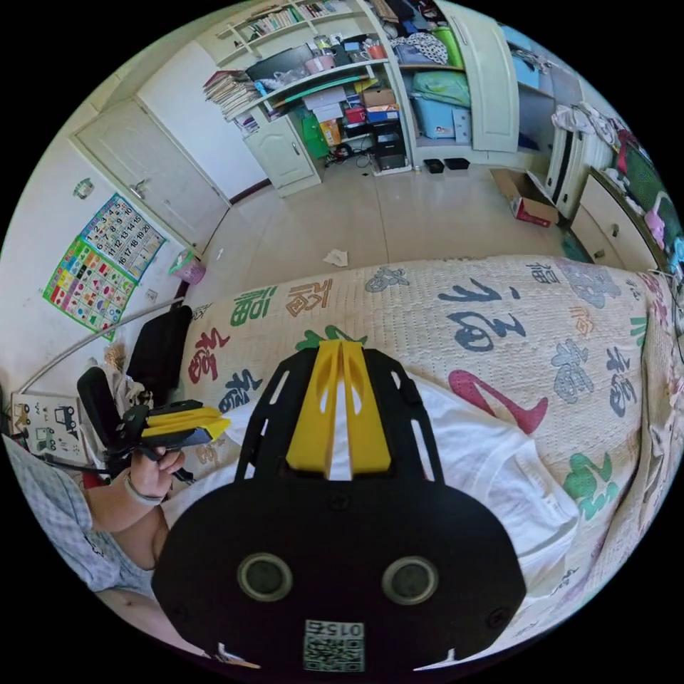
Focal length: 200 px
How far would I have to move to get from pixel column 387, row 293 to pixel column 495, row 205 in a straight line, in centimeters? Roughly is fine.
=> 124 cm
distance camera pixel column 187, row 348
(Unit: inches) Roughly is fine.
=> 14 in
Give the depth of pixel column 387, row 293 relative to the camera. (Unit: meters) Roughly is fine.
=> 0.26 m
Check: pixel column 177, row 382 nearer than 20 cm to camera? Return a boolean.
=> False
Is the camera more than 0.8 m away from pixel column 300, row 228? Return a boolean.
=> True
